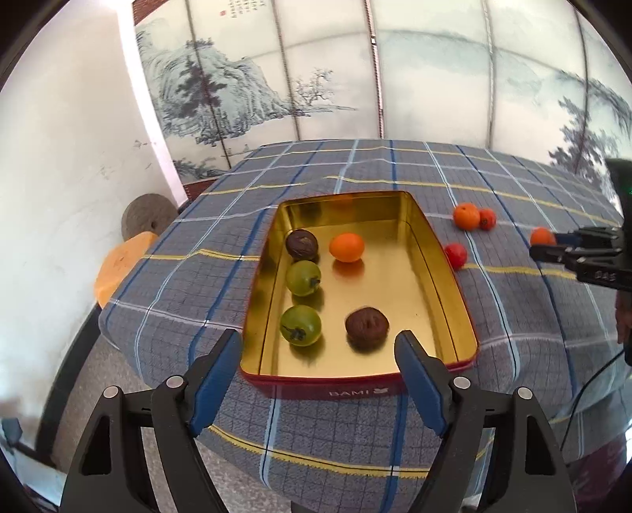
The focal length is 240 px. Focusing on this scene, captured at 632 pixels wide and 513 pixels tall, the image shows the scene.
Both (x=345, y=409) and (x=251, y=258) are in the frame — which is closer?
(x=345, y=409)

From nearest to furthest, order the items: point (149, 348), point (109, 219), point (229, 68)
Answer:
point (149, 348) < point (229, 68) < point (109, 219)

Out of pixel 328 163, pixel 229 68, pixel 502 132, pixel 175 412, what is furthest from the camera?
pixel 229 68

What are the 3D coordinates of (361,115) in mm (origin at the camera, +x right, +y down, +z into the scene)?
(197, -664, 908)

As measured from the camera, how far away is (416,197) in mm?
372

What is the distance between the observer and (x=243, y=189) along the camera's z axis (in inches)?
19.24

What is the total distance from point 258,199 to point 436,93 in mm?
864

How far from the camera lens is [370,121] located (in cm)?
90.3

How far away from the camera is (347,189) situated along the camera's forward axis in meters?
0.413

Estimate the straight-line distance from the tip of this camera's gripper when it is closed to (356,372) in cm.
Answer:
8.7

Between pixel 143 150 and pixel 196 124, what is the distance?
466mm

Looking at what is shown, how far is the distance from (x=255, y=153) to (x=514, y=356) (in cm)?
79.1

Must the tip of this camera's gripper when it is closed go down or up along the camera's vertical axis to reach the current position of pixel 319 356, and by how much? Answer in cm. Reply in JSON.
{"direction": "down", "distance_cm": 4.5}

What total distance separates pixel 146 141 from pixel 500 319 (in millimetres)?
1971

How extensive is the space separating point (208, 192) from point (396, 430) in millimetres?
577

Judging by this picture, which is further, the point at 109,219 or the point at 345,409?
the point at 109,219

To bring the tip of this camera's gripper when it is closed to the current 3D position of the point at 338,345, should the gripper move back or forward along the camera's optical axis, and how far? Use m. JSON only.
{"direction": "forward", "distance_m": 0.080}

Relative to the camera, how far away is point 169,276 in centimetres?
31.3

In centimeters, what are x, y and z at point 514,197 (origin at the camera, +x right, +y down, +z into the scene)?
(39.6, -14.0, 35.1)

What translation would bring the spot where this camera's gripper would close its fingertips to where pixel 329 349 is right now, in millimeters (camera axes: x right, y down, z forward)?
(12, 39, 78)

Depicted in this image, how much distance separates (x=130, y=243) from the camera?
0.763 meters

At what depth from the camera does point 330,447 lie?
0.150 metres

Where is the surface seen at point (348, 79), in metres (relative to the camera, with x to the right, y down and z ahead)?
(0.136, -0.804, 0.807)

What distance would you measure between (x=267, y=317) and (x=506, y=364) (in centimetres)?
23.6

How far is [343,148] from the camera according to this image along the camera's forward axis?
1.964ft

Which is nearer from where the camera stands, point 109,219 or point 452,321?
point 452,321

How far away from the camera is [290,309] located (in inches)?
8.06
